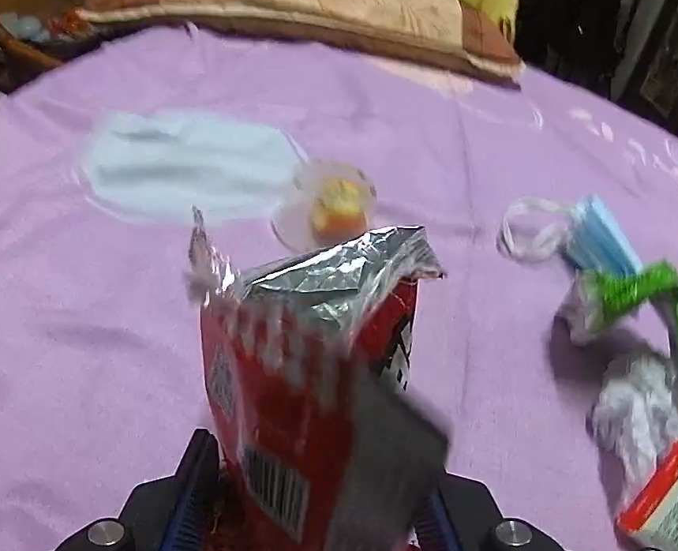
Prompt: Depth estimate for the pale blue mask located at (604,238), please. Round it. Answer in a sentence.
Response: The estimated depth of the pale blue mask located at (604,238) from the camera is 10 inches.

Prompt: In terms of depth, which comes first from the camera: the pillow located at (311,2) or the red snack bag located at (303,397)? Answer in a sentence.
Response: Of the pillow located at (311,2) and the red snack bag located at (303,397), the shallower in depth is the red snack bag.

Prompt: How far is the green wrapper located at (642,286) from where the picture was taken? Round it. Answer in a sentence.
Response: From where the picture was taken, the green wrapper located at (642,286) is about 7 inches away.

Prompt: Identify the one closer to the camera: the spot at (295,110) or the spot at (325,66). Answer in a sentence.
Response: Comparing the spot at (295,110) and the spot at (325,66), the smaller distance from the camera belongs to the spot at (295,110).

